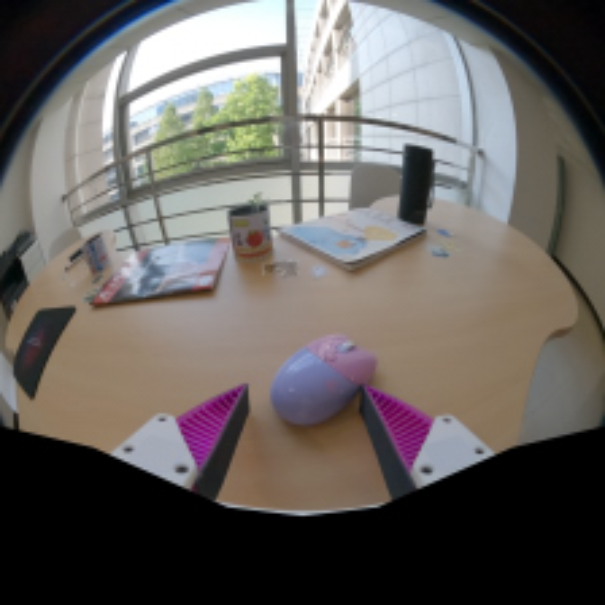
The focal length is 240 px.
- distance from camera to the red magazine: 38.7 cm
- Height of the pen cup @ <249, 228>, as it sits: 8.3 cm
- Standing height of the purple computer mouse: 4.7 cm
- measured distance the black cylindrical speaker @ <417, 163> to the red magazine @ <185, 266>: 56.6 cm
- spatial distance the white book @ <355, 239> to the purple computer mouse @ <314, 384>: 34.0 cm
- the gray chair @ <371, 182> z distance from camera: 117.3 cm
